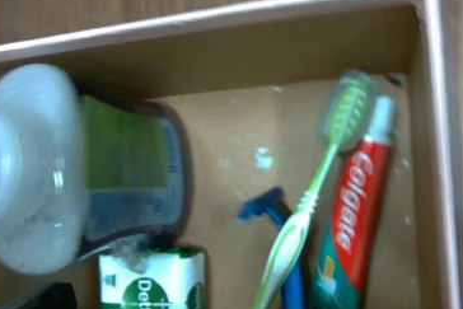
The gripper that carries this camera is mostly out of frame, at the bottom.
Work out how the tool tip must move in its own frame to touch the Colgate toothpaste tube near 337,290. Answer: 3.4 cm to the right / 7.6 cm down / 8.5 cm forward
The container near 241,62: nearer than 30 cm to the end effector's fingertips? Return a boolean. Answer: true
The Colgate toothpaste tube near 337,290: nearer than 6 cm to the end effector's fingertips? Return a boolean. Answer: false
